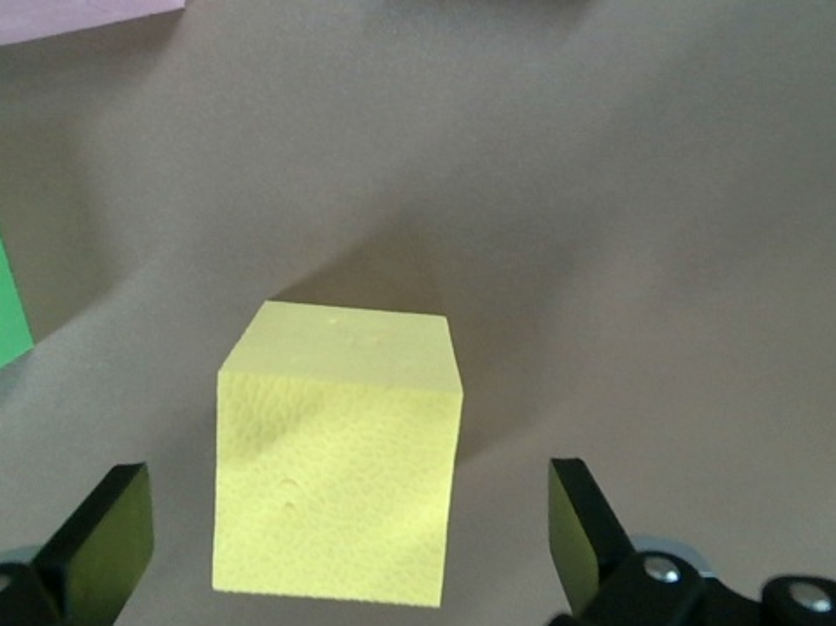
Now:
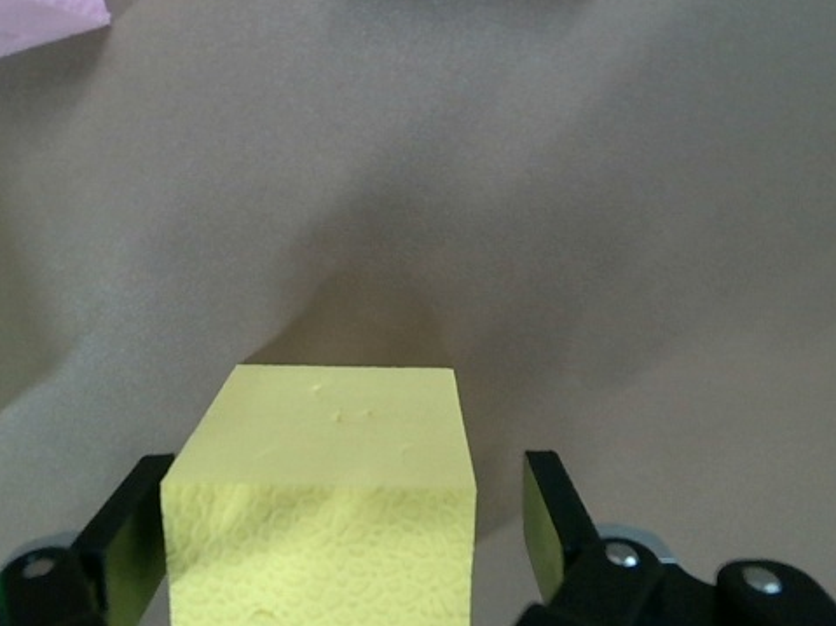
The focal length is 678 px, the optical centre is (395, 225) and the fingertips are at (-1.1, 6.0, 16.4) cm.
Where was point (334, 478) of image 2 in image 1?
[351, 379]
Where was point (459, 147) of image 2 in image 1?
[465, 132]
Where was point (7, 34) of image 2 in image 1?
[104, 10]
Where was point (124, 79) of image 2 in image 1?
[192, 54]
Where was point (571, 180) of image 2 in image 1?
[555, 166]
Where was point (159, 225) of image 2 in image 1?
[210, 179]
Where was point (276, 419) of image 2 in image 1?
[303, 339]
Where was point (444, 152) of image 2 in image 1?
[452, 135]
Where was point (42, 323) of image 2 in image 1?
[104, 254]
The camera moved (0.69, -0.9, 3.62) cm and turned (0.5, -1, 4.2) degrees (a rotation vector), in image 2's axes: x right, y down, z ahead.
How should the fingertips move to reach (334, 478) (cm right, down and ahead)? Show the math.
In image 1: (351, 379)
Lens distortion: small
Corrected for the turn = (351, 379) rotated by (-0.5, 1, -4.2) degrees = (374, 387)
Shift in y = 387 − 478 = -91 px
Pixels from centre = 387 − 225 = 162 px
Depth = (focal length × move down − pixels from centre × move ahead) / shift = (678 × (-0.9) − 162 × 3.62) / (-91) = (-610.2 − 586.44) / (-91) = -1196.64 / (-91) = 13.1 cm
Right of the camera = (x − centre x) × depth / focal length = (334 − 395) × 13.1 / 678 = -1.2 cm
Down from the camera = (y − centre y) × depth / focal length = (478 − 225) × 13.1 / 678 = 4.9 cm
From the fingertips = (right, down, depth) − fingertips = (-1.2, 4.9, 13.1) − (-1.1, 6.0, 16.4) = (-0.1, -1.1, -3.3) cm
If I closed now, would that point be between the fingertips? maybe
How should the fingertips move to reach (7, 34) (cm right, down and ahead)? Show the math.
In image 1: (104, 10)
Lens distortion: small
Corrected for the turn = (104, 10) rotated by (-0.5, 1, -4.2) degrees = (104, 39)
Shift in x = 104 − 7 = 97 px
Pixels from centre = 104 − 395 = -291 px
Depth = (focal length × move right − pixels from centre × move ahead) / shift = (678 × 0.69 − (-291) × 3.62) / 97 = (467.82 − (-1053.42)) / 97 = 1521.24 / 97 = 15.7 cm
Right of the camera = (x − centre x) × depth / focal length = (7 − 395) × 15.7 / 678 = -9.0 cm
Down from the camera = (y − centre y) × depth / focal length = (34 − 225) × 15.7 / 678 = -4.4 cm
From the fingertips = (right, down, depth) − fingertips = (-9.0, -4.4, 15.7) − (-1.1, 6.0, 16.4) = (-7.9, -10.4, -0.7) cm
If I closed now, would that point be between the fingertips? no
